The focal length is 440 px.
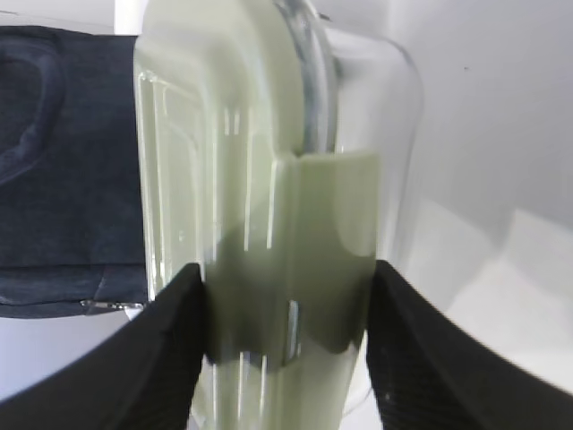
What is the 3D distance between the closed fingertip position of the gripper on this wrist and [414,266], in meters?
0.069

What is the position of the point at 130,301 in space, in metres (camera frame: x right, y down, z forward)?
(-0.127, 0.083, 0.355)

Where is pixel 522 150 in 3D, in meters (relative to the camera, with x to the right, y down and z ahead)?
(0.069, -0.014, 0.130)

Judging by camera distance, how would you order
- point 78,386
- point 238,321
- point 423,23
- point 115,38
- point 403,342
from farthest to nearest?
point 115,38
point 423,23
point 238,321
point 403,342
point 78,386

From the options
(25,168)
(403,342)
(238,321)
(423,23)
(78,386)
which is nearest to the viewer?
(78,386)

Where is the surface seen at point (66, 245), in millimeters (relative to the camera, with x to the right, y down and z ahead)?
(-155, 33, 309)

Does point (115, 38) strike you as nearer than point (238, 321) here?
No

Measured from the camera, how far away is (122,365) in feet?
0.236

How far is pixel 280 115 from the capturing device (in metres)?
0.087

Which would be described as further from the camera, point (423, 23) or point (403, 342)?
point (423, 23)

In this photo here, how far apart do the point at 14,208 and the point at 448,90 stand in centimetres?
28.0

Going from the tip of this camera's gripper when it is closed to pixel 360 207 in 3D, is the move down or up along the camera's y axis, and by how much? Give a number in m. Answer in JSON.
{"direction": "up", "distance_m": 0.024}

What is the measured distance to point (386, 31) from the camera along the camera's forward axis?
177 millimetres

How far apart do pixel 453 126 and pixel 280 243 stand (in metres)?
0.090

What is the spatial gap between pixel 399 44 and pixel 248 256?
115 millimetres

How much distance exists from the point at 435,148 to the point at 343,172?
8.2cm

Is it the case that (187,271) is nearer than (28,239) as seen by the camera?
Yes

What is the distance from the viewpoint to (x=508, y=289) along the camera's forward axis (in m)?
0.136

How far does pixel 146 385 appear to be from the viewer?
2.67 inches

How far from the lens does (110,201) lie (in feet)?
1.051

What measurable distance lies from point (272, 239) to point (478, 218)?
0.083 m

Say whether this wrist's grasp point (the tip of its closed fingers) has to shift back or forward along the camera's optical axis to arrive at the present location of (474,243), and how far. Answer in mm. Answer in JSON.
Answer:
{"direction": "forward", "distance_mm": 24}

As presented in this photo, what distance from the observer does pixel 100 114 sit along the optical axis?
0.341 meters

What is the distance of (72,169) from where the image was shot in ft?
1.023

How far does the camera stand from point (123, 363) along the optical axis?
2.86 inches

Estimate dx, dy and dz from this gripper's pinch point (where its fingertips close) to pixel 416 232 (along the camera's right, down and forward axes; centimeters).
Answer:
(5.0, -1.2, 4.7)
